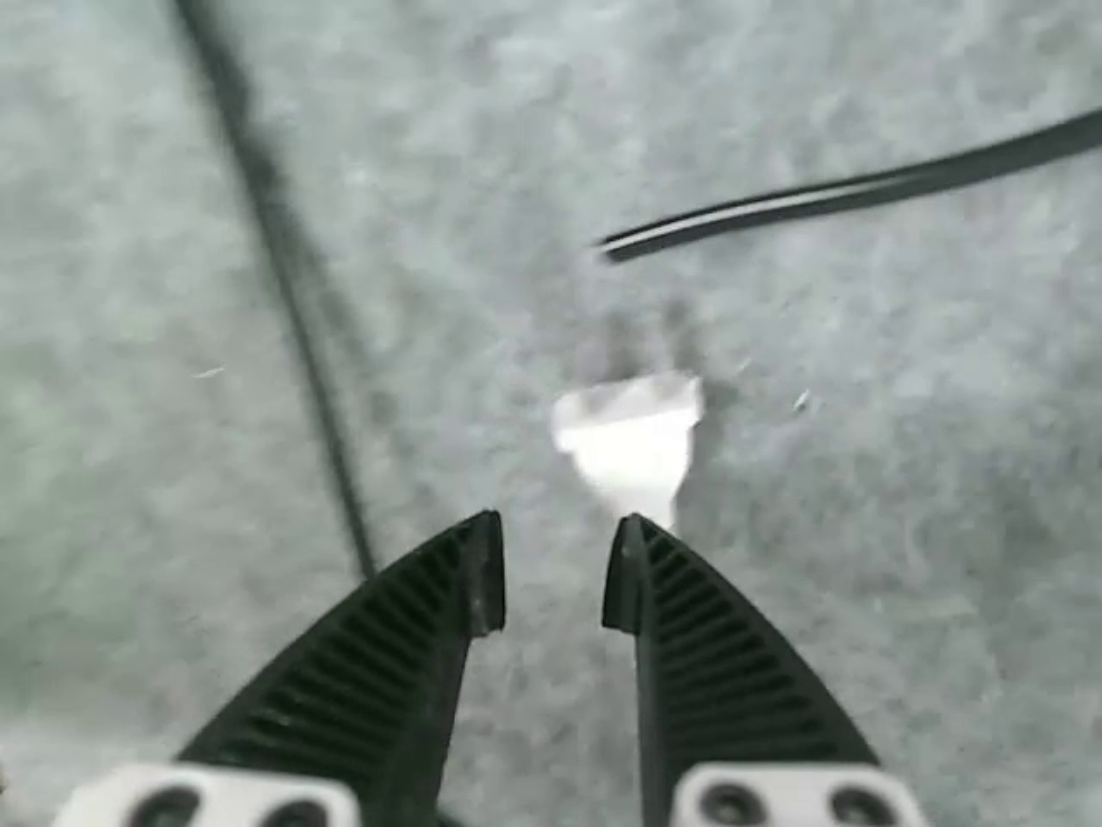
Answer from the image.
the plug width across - 2.7 cm.
